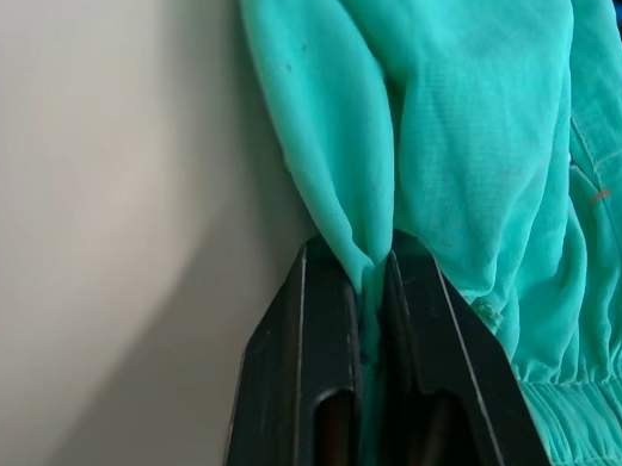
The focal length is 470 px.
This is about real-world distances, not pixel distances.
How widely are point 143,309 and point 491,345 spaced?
53 mm

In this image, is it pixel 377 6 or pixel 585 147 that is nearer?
pixel 377 6

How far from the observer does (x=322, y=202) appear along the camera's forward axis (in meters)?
0.075

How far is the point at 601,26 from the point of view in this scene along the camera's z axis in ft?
0.480

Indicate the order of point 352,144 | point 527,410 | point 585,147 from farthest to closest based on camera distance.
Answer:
point 585,147 > point 352,144 > point 527,410

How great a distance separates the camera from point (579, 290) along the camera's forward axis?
12.0cm

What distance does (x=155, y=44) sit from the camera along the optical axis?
8.6 cm

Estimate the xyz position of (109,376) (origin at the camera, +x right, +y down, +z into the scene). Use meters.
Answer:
(-0.031, 0.022, 0.073)

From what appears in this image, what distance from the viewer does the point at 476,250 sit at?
0.091 meters

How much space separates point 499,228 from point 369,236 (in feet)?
0.106

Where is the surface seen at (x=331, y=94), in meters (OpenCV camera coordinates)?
(0.004, -0.024, 0.082)

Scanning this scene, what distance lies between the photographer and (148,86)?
0.275 ft

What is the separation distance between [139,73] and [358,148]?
41mm

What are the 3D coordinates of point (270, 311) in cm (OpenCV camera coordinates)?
(-0.6, 1.1, 6.8)

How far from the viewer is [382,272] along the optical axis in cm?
7.3

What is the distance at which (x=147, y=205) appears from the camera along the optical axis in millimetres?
80

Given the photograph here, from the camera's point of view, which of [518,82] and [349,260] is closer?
[349,260]

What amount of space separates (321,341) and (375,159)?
3.3 centimetres

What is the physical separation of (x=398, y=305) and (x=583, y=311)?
0.089 meters

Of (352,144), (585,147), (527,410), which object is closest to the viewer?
(527,410)

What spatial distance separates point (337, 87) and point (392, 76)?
14mm

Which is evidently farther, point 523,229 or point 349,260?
point 523,229

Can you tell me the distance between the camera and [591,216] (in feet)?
0.450
